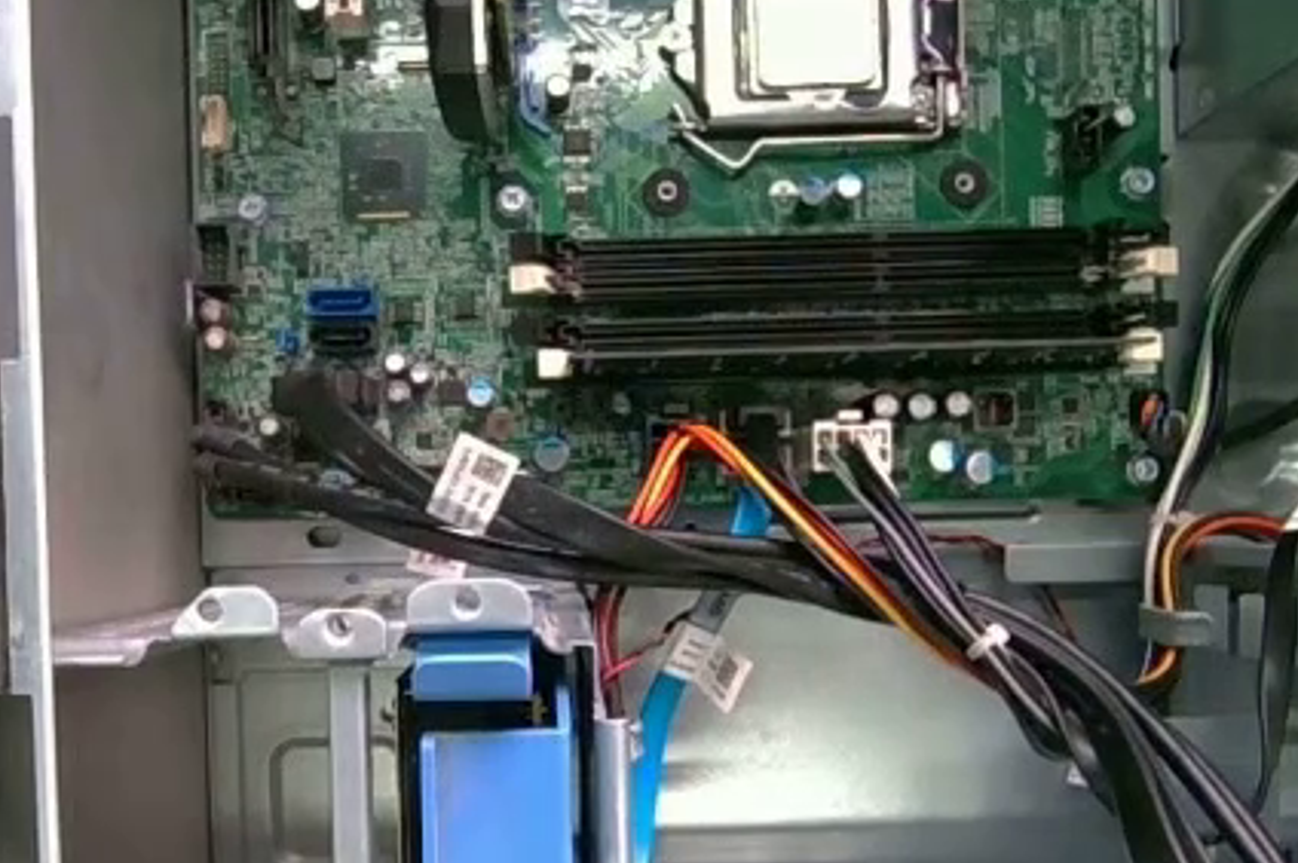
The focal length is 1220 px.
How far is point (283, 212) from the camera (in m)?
0.307
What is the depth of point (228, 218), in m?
0.308
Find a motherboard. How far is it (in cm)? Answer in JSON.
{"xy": [613, 127], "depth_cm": 30.6}
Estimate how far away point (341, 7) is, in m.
0.293
